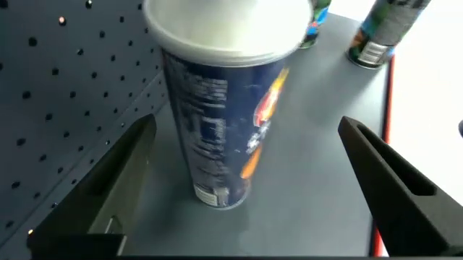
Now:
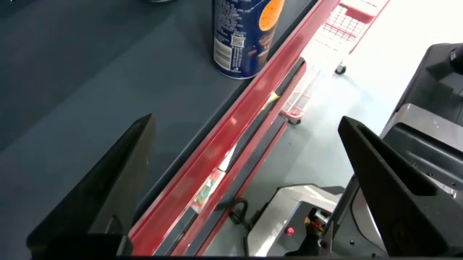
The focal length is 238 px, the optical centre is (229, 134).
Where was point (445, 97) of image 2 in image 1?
out of view
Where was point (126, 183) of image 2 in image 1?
on the gripper
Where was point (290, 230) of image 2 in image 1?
out of view
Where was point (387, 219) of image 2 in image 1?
on the gripper
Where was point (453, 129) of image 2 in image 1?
out of view
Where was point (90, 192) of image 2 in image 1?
on the gripper
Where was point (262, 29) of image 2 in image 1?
out of view
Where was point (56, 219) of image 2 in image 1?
on the gripper
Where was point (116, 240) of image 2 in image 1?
on the gripper
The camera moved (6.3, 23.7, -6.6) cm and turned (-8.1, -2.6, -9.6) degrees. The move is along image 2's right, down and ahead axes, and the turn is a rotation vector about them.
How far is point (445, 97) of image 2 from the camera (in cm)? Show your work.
Same point in image 1: out of view, so can't triangulate
Estimated depth ≈ 43.5 cm
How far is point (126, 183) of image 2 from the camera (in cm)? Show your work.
Same point in image 1: it moves with the camera, so can't triangulate
Estimated depth ≈ 9.0 cm
